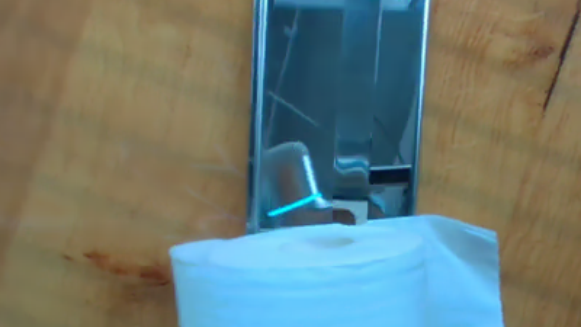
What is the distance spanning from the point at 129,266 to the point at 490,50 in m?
0.251

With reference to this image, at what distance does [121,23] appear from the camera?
0.396 metres

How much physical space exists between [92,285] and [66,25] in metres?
0.152

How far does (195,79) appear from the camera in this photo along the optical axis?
39.5cm

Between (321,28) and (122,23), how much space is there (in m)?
0.116

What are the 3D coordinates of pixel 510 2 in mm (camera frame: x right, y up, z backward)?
(133, 97, -393)

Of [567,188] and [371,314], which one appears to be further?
[567,188]

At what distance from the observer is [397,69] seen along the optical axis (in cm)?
38.5

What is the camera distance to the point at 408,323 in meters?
0.292

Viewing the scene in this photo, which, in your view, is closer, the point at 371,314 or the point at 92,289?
the point at 371,314

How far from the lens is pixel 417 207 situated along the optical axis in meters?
0.390

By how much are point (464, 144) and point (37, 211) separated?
10.04 inches

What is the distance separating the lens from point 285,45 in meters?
0.387

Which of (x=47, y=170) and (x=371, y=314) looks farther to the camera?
(x=47, y=170)

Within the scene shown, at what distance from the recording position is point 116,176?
0.395 m

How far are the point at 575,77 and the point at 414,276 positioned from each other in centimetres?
18.2

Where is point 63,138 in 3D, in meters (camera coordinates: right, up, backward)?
(-0.131, 0.014, -0.396)

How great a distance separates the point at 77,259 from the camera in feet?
1.295

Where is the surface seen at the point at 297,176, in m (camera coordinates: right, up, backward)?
(0.004, -0.008, -0.384)

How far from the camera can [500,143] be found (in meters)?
0.391

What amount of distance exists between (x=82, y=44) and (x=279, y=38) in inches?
4.51
